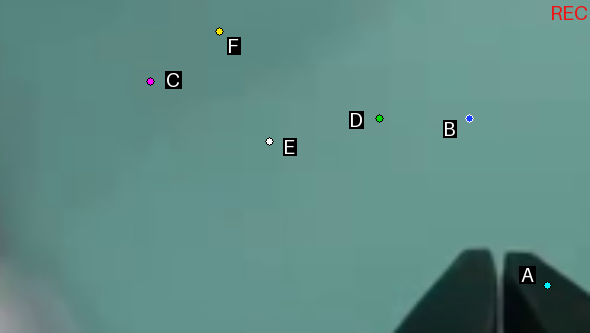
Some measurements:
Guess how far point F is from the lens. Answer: about 25.0 centimeters
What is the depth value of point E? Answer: about 26.4 centimeters
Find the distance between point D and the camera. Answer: about 27.3 centimeters
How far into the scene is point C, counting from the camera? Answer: about 24.9 centimeters
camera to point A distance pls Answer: about 8.8 centimeters
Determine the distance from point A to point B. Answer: about 20.1 centimeters
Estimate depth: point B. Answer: about 28.3 centimeters
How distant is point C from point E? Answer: about 4.4 centimeters
